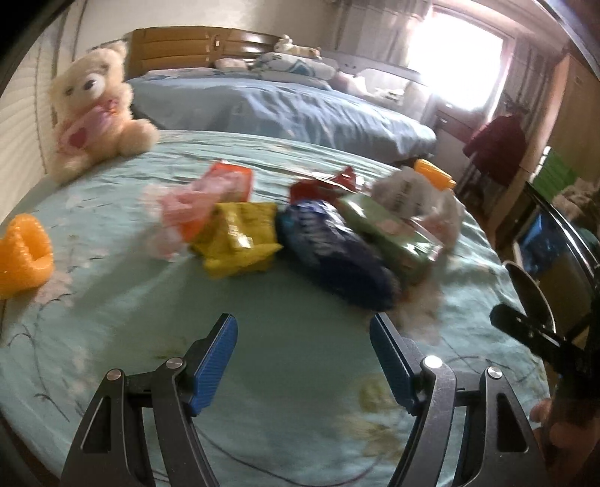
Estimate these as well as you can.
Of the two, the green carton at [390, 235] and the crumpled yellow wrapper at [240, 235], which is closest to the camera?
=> The crumpled yellow wrapper
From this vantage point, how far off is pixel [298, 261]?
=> Approx. 19.6 cm
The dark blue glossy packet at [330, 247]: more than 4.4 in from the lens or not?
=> Yes
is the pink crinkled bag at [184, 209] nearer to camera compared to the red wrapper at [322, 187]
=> Yes
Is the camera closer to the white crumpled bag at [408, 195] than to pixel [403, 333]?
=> No
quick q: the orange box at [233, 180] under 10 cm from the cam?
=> No
